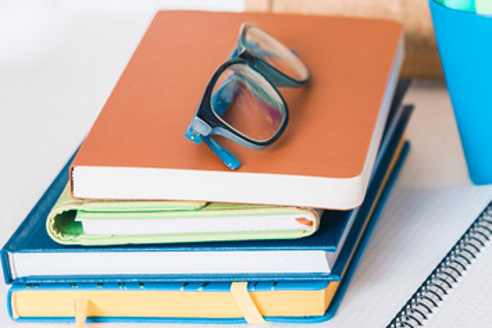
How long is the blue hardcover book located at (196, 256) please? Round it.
around 23 cm
